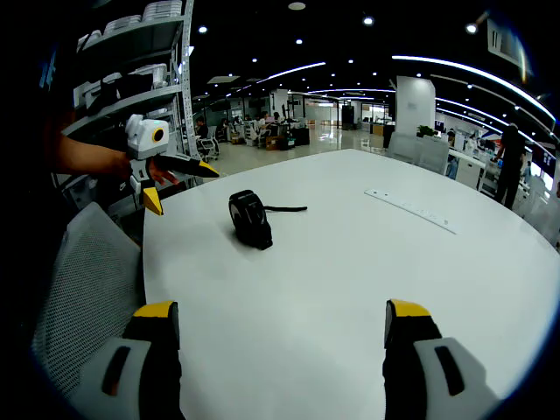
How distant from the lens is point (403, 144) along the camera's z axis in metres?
1.02

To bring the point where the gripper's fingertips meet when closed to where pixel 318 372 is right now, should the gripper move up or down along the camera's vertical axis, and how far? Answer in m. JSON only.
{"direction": "down", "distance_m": 0.100}

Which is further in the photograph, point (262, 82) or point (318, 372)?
point (262, 82)

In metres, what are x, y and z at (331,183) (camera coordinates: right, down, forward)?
(0.151, -0.105, 0.568)

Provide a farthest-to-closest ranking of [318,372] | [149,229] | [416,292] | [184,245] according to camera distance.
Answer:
[149,229] > [184,245] > [416,292] > [318,372]

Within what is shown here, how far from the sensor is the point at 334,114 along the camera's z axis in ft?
17.09

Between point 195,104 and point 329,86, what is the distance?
14.791 feet

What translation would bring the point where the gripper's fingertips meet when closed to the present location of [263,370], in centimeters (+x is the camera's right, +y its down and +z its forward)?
(-2.5, 10.1, 1.9)

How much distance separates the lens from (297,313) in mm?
209

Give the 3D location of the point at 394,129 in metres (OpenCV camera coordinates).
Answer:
(3.207, -2.534, 4.235)

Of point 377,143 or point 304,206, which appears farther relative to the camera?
point 377,143

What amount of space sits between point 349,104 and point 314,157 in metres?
5.64

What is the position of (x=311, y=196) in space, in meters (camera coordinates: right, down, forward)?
(0.076, -0.054, 0.490)

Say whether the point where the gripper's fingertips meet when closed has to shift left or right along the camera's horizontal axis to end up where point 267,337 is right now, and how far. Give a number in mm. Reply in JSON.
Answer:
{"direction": "left", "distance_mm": 23}

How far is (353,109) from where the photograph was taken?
494.6 centimetres

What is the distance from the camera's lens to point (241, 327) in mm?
192

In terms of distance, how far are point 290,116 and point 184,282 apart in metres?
5.79

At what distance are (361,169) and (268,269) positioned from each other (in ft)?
2.00

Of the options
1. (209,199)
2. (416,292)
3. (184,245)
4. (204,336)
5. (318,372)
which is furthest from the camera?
(209,199)

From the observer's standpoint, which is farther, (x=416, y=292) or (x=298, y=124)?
(x=298, y=124)

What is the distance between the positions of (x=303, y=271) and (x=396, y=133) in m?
1.32

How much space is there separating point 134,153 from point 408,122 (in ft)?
18.48

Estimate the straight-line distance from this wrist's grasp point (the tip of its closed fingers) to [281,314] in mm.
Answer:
104

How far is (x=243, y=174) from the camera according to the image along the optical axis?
0.68m

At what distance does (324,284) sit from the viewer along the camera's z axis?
24.5 centimetres

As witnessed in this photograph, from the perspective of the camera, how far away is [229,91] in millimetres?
4907

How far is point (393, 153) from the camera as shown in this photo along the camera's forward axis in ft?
3.61
